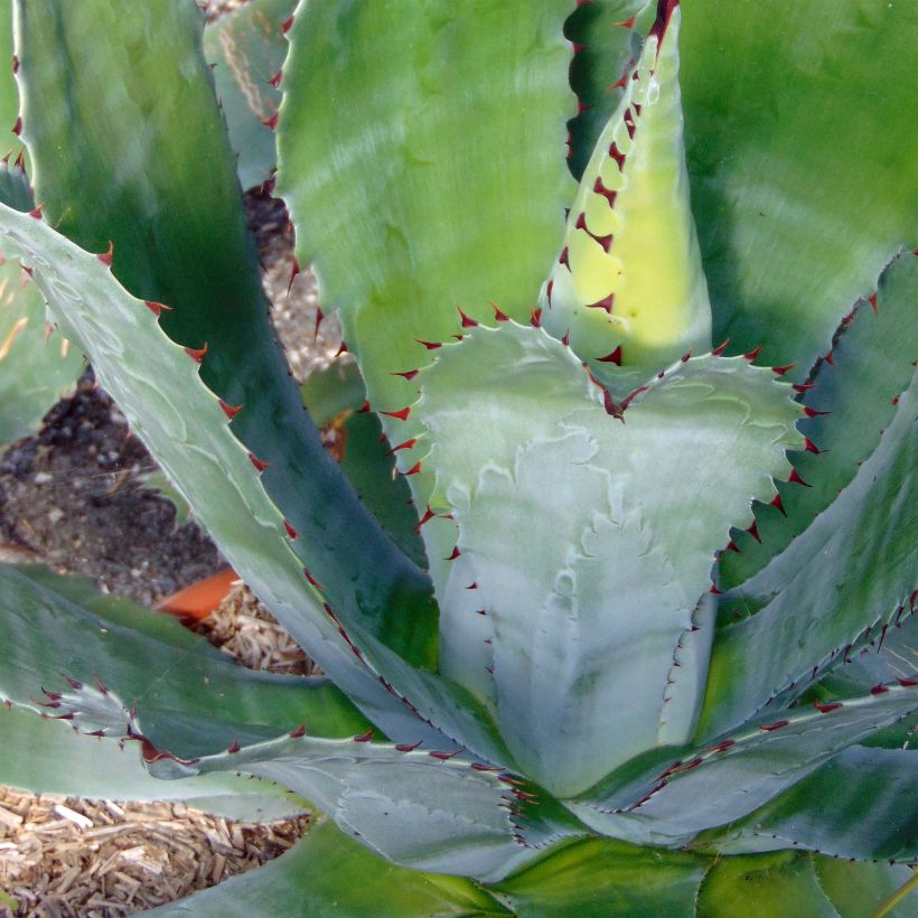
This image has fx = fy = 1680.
Tell me the distance from the viewpoint to the green agave leaf near (597, 541).
a) 49.6 centimeters b) 99.6 centimeters
b
